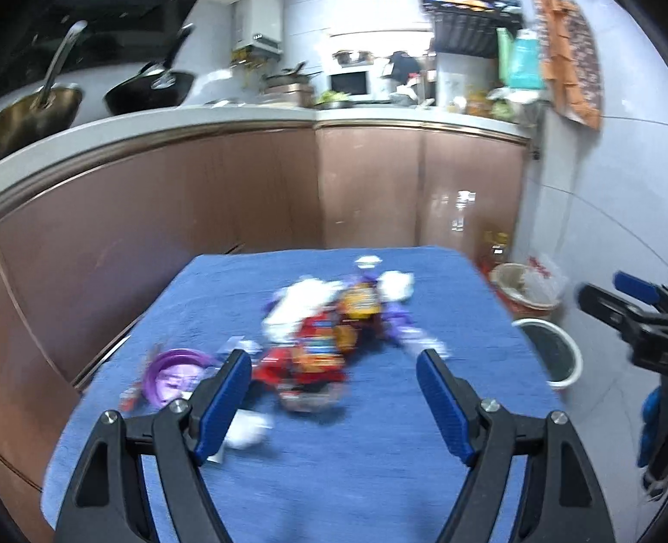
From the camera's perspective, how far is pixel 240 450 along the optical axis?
0.172m

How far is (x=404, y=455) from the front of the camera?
0.552 ft

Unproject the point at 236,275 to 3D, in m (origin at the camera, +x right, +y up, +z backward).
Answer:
(-0.163, -0.005, -0.424)

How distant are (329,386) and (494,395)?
165 millimetres

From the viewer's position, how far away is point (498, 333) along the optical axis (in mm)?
282

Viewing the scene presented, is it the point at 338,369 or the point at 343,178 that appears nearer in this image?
the point at 338,369

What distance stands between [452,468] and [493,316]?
22.4 centimetres

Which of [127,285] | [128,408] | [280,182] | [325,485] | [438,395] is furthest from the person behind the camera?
[280,182]

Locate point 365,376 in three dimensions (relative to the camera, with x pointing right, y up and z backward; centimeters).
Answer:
(3.2, -10.3, -24.6)

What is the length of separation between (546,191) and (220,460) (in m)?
1.087

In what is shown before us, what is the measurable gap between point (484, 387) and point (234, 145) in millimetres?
691

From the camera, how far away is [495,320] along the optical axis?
0.305m

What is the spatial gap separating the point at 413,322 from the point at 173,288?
382 millimetres

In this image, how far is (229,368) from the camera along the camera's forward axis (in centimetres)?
9.3

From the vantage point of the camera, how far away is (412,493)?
13.8 centimetres

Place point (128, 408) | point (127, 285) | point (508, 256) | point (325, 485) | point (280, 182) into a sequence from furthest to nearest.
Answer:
point (508, 256) > point (280, 182) > point (127, 285) > point (128, 408) > point (325, 485)

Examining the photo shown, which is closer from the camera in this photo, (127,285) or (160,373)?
(160,373)

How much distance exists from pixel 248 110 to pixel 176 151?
26.2 centimetres

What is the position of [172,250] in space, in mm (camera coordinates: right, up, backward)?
(-322, 45, -457)

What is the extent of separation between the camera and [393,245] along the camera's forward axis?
3.853 ft

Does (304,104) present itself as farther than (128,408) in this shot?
Yes

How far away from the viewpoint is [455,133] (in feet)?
2.817

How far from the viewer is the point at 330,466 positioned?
0.539ft
